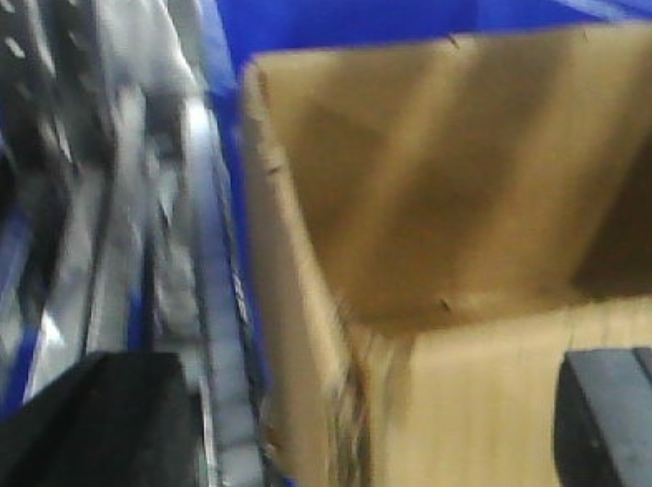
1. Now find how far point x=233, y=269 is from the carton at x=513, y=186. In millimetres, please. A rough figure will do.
212 millimetres.
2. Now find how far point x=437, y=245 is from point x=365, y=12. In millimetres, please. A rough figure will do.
472 millimetres.
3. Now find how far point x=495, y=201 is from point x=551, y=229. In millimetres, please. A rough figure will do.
49 millimetres.
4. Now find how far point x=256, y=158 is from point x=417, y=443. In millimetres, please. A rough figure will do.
215 millimetres.
